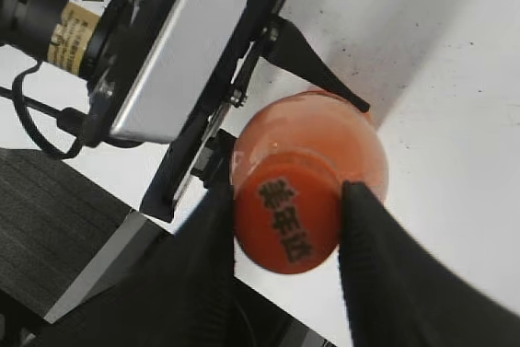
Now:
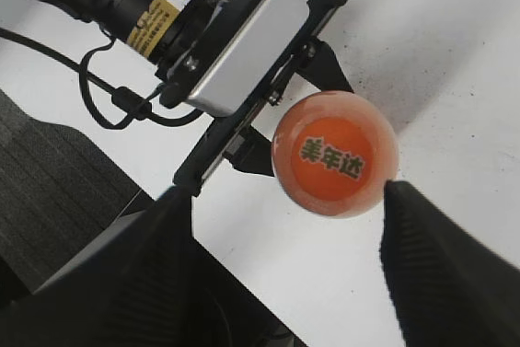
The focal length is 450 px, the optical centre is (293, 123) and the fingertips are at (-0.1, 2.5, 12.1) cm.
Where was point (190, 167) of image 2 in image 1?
[156, 190]
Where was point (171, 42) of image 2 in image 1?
[98, 56]
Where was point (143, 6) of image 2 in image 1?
[53, 19]
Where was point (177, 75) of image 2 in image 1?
[96, 103]
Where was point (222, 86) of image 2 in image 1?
[153, 109]
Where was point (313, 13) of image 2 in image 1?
out of view
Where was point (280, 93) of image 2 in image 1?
[242, 91]
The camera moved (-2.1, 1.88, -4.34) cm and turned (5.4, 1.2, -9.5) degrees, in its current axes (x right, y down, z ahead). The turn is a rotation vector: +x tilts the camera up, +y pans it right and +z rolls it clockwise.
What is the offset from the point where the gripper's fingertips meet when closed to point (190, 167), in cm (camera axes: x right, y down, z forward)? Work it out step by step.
In image 1: (156, 190)
Lens distortion: small
Corrected for the turn = (156, 190) rotated by (-5.4, -1.2, 9.5) degrees = (130, 209)
Shift in x = 130 − 190 = -60 px
Pixels from centre = 130 − 293 = -163 px
Depth = (focal length × move right − pixels from centre × move ahead) ÷ shift = (450 × (-2.1) − (-163) × (-4.34)) ÷ (-60) = (-945 − 707.42) ÷ (-60) = -1652.42 ÷ (-60) = 27.5 cm
Right of the camera = (x − centre x) × depth ÷ focal length = (190 − 293) × 27.5 ÷ 450 = -6.3 cm
Down from the camera = (y − centre y) × depth ÷ focal length = (167 − 123) × 27.5 ÷ 450 = 2.7 cm
From the fingertips = (right, down, depth) − fingertips = (-6.3, 2.7, 27.5) − (-0.1, 2.5, 12.1) = (-6.2, 0.2, 15.4) cm
Would the fingertips close on that exact spot? no
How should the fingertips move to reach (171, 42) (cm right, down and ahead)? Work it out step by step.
In image 1: (98, 56)
Lens distortion: small
Corrected for the turn = (98, 56) rotated by (-5.4, -1.2, 9.5) degrees = (100, 66)
Shift in x = 100 − 171 = -71 px
Pixels from centre = 100 − 293 = -193 px
Depth = (focal length × move right − pixels from centre × move ahead) ÷ shift = (450 × (-2.1) − (-193) × (-4.34)) ÷ (-71) = (-945 − 837.62) ÷ (-71) = -1782.62 ÷ (-71) = 25.1 cm
Right of the camera = (x − centre x) × depth ÷ focal length = (171 − 293) × 25.1 ÷ 450 = -6.8 cm
Down from the camera = (y − centre y) × depth ÷ focal length = (42 − 123) × 25.1 ÷ 450 = -4.5 cm
From the fingertips = (right, down, depth) − fingertips = (-6.8, -4.5, 25.1) − (-0.1, 2.5, 12.1) = (-6.7, -7.0, 13.0) cm
Would the fingertips close on that exact spot? no
